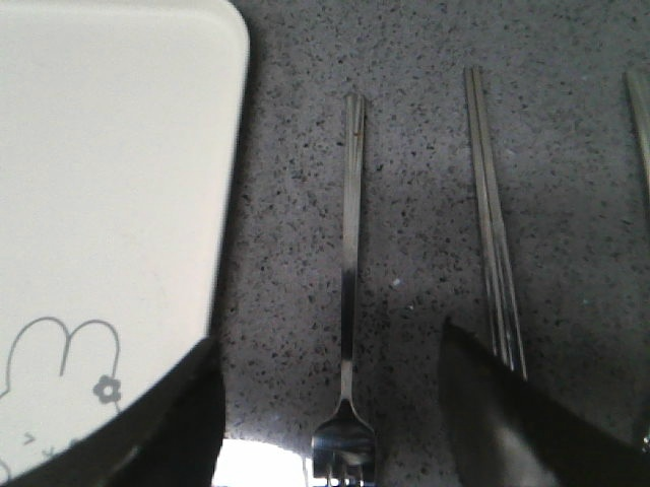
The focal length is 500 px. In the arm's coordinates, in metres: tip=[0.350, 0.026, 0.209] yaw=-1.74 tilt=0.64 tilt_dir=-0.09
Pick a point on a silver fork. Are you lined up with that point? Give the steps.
Silver fork: pixel (343, 443)
Where the gripper would land, going straight down: (346, 371)
Gap right in the picture: about -0.003 m
Gap up in the picture: about -0.026 m
Picture right, in the arm's axes = (cos(yaw), sin(yaw)) = (cos(-1.74), sin(-1.74)) = (-0.168, -0.986)
Picture up, in the arm's axes = (-sin(yaw), cos(yaw)) = (0.986, -0.168)
Move = gap right * picture right + gap up * picture up = -0.003 * (-0.168, -0.986) + (-0.026) * (0.986, -0.168) = (-0.025, 0.007) m
New position = tip + move = (0.350, 0.026) + (-0.025, 0.007) = (0.325, 0.033) m
Distance to move = sqrt((-0.025)^2 + 0.007^2) = 0.026 m
Lined up (within 0.02 m)? 0.026 >= 0.02, so no
